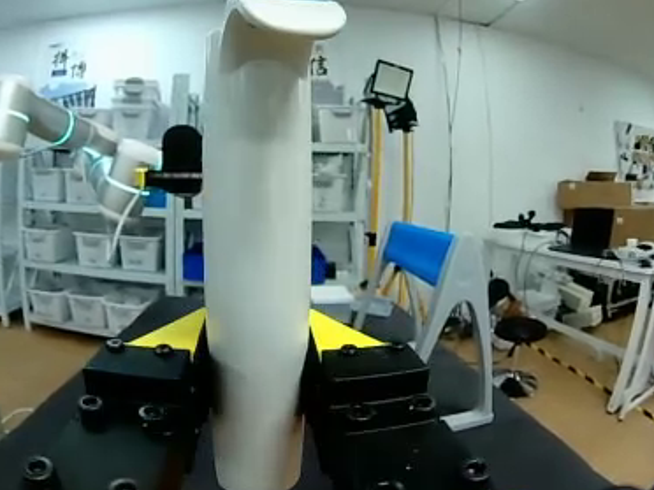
Point (515,102) is it farther from camera than point (343,176)?
yes

Which object has the greater depth, point (282,478) or point (164,9)? Answer in a sentence.
It's point (164,9).

camera to point (322,67) distance pls
Tell me briefly.
261 centimeters from the camera.

Camera-to-point (491,174) range? Tell me briefly.
Approximately 295 centimeters.

Judge whether point (468,88) lies more than 500 centimeters away from the camera.
no

In the actual world, point (515,102) is how far from point (468,88)? Answer in a sentence.
My estimate is 55 centimeters.

